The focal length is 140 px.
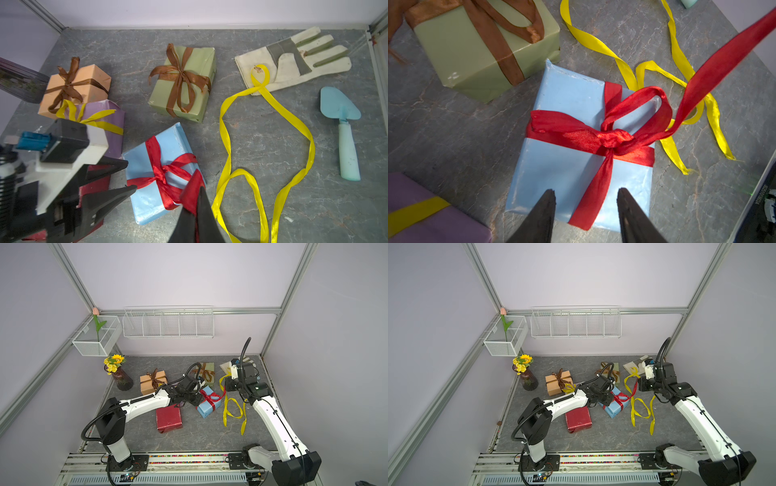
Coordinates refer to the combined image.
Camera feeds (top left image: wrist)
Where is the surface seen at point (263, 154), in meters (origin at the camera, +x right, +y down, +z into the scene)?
(0.160, 0.079, 0.316)

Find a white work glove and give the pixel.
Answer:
(294,61)

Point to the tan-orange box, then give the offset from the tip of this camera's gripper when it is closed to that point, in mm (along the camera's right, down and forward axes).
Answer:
(93, 75), offset (-300, -167, 306)

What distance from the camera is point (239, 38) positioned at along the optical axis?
1.419 feet

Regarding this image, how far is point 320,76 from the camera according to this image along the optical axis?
34.9cm

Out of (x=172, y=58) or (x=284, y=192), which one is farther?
(x=172, y=58)

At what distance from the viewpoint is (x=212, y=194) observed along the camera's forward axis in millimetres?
308

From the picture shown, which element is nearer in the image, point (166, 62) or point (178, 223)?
point (178, 223)

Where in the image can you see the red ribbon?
(161, 174)

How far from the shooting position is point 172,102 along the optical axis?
325 mm

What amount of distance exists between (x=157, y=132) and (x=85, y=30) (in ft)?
1.89

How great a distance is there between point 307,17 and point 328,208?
46.9 cm

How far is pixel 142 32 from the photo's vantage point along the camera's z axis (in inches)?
20.42

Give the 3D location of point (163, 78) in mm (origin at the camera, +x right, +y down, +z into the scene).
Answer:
(-81, -95, 350)

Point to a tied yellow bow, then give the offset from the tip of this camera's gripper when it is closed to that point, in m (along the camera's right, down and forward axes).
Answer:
[94, 116], offset (-0.245, -0.053, 0.235)

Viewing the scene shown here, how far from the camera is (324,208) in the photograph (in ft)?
0.88

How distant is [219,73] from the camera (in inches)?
15.94

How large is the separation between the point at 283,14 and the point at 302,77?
205 mm

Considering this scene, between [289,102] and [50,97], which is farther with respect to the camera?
[50,97]

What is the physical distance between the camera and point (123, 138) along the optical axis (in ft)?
1.28

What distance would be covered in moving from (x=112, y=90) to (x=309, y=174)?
579mm
